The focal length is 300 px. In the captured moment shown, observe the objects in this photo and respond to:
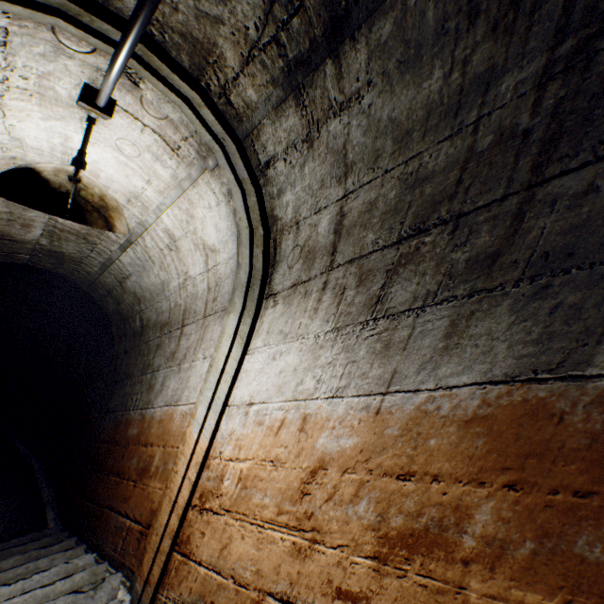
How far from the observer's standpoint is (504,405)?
0.87 meters

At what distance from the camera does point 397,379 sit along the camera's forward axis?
1.09m

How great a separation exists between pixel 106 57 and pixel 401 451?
171 centimetres

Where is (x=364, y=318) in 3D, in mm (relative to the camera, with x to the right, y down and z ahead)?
(254, 67, 1225)

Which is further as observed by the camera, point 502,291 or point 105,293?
point 105,293

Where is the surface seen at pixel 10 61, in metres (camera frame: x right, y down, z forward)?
(-1.01, -0.83, 1.05)

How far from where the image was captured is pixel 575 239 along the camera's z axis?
822mm

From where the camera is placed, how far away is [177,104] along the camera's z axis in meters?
1.21

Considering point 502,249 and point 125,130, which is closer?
point 502,249

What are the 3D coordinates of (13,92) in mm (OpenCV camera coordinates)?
(-1097, -799, 1149)

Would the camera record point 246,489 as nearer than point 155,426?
Yes

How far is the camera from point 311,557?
1200mm

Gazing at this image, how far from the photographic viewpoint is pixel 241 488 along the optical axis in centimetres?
154

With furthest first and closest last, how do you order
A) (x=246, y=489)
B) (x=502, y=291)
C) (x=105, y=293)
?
1. (x=105, y=293)
2. (x=246, y=489)
3. (x=502, y=291)

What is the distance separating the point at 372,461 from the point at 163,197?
169 centimetres

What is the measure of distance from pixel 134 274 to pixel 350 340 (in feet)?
6.35

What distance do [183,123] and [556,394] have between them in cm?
163

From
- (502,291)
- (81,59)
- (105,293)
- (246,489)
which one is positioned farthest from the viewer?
(105,293)

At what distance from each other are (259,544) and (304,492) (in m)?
0.40

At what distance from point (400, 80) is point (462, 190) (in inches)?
16.5

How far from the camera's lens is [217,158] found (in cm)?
139

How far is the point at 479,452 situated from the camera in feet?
2.91

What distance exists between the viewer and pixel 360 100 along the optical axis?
1.09 meters
